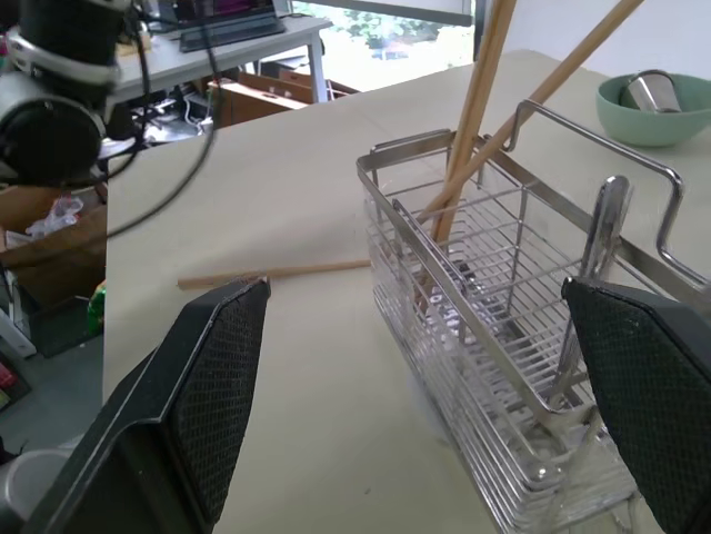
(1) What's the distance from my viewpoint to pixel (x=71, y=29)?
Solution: 26.9 centimeters
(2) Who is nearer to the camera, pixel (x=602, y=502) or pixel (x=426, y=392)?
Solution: pixel (x=602, y=502)
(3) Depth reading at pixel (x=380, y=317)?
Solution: 37.3 centimeters
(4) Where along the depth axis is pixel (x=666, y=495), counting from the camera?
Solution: 6.8 centimeters
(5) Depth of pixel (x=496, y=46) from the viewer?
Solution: 27.4 centimeters
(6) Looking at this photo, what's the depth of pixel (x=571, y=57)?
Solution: 21.6 centimeters
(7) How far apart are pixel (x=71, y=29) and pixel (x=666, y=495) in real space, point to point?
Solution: 35.1 centimeters
